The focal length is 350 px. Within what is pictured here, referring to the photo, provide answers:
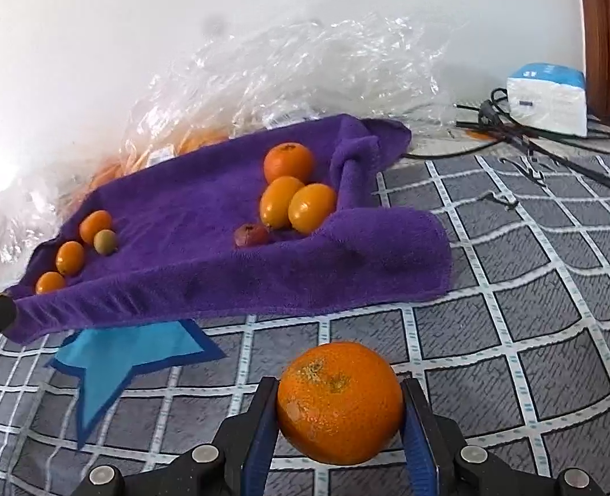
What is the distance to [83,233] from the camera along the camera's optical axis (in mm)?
326

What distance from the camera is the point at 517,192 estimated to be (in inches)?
8.48

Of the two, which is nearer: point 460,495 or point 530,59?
point 460,495

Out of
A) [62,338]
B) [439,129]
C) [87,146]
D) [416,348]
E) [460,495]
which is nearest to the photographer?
[460,495]

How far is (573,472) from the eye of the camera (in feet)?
0.170

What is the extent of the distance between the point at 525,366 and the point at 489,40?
468mm

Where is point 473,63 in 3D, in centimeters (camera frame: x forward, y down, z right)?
(41.1, -27.2, 22.7)

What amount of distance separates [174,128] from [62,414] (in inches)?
15.27

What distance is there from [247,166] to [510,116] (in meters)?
0.287

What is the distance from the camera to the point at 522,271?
6.26 inches

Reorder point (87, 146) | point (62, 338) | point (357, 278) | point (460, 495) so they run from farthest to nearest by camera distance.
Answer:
point (87, 146) > point (62, 338) > point (357, 278) > point (460, 495)

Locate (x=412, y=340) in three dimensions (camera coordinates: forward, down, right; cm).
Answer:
(15.3, 4.2, 5.0)

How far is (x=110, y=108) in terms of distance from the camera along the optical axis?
0.499 m

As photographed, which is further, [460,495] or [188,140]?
[188,140]

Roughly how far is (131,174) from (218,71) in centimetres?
17.7

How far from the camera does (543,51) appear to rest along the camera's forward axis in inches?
14.70

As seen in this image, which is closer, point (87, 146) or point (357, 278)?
point (357, 278)

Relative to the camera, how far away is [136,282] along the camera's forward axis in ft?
0.656

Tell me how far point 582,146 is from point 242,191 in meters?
0.334

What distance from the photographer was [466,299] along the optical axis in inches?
6.33

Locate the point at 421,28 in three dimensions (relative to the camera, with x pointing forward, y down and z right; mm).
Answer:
(330, -255, 122)

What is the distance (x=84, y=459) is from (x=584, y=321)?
267 mm

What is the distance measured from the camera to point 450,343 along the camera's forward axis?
145 mm
